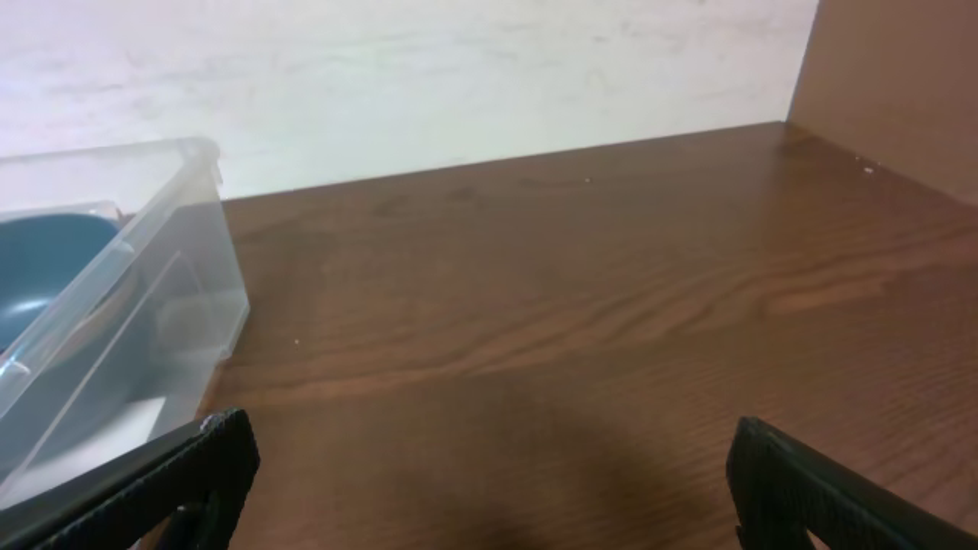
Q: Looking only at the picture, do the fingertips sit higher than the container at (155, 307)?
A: no
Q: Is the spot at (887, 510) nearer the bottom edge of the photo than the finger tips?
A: yes
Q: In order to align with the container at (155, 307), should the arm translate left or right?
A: left
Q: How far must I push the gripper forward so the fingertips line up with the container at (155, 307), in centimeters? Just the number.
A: 16.3
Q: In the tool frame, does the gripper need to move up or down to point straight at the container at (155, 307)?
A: down
